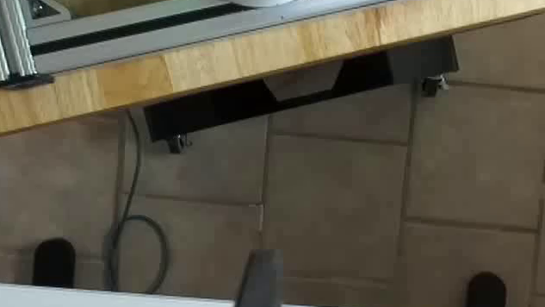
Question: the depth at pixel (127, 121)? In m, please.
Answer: 1.4 m

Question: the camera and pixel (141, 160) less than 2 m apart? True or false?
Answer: True

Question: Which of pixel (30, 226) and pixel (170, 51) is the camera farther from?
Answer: Pixel (30, 226)

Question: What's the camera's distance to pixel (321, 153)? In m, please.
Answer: 1.4 m

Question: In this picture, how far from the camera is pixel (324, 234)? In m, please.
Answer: 1.4 m

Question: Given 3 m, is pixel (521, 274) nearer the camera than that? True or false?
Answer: True

